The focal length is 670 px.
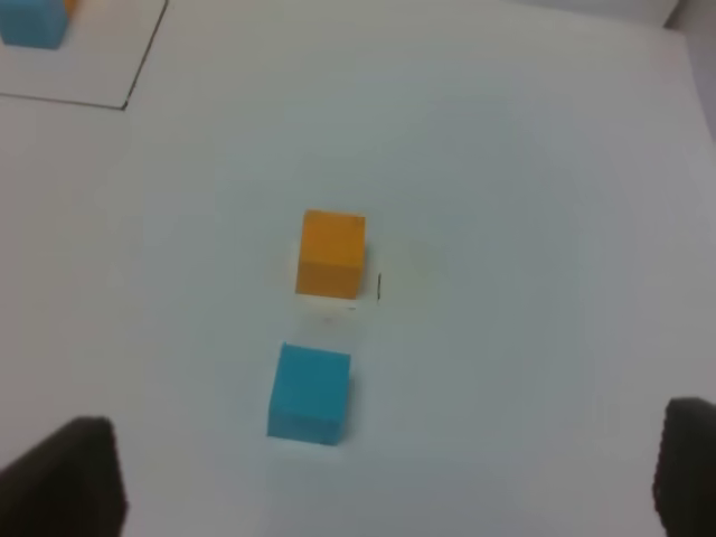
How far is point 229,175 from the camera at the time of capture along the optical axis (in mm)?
484

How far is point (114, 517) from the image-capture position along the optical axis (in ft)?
0.383

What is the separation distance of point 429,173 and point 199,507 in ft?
0.937

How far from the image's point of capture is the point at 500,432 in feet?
1.320

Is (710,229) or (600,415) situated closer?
(600,415)

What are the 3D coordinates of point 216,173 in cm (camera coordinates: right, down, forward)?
(-9.9, -7.1, 48.3)

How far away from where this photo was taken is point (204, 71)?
537mm

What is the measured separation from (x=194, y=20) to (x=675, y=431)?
0.546 m

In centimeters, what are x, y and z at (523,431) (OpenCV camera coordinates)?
(10.0, 9.5, 40.5)

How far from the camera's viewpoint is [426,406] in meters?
0.406

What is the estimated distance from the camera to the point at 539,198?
1.677 feet

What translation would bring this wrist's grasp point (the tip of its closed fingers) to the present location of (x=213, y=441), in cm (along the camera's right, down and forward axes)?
(-8.4, 6.4, 25.9)

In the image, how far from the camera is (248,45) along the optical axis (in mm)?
560

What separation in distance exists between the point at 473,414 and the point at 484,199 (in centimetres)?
17.2

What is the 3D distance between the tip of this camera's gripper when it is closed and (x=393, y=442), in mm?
281

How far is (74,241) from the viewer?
1.437ft

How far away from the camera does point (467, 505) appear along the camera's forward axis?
37.6 cm

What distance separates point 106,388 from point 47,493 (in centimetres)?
31.1

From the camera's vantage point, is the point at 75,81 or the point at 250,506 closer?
the point at 250,506

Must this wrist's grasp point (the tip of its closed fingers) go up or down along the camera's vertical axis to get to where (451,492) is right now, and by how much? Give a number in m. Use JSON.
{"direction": "down", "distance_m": 0.092}

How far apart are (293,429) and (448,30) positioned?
0.400 metres

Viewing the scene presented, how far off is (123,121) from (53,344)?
0.599ft

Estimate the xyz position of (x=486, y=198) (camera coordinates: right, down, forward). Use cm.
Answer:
(9.8, -5.6, 50.5)

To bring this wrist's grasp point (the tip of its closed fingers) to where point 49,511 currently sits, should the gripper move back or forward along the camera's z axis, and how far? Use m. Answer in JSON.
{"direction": "back", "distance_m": 0.024}
